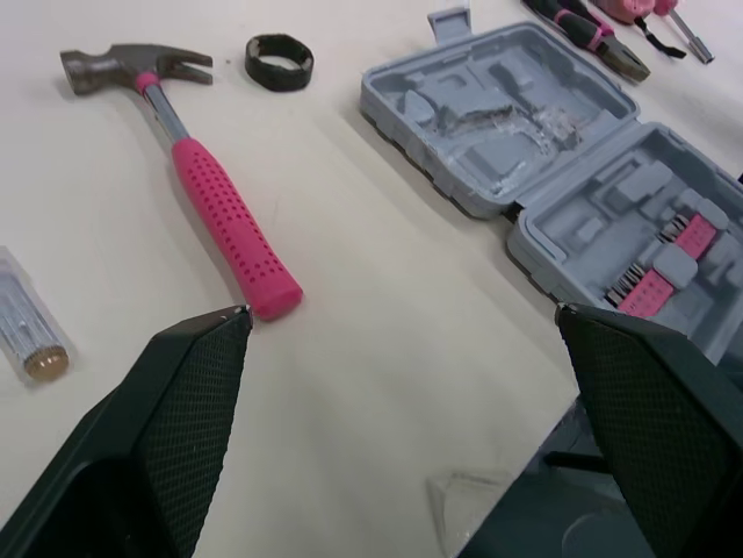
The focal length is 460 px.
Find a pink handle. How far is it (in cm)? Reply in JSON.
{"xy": [272, 291], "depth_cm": 19.1}
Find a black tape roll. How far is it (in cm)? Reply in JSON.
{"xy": [272, 76], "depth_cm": 27.4}
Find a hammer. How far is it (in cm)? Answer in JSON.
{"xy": [135, 66], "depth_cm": 24.7}
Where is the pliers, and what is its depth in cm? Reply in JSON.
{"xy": [586, 31], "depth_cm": 42.3}
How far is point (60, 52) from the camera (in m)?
0.235
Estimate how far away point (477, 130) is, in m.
0.296
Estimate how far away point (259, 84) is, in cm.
28.1
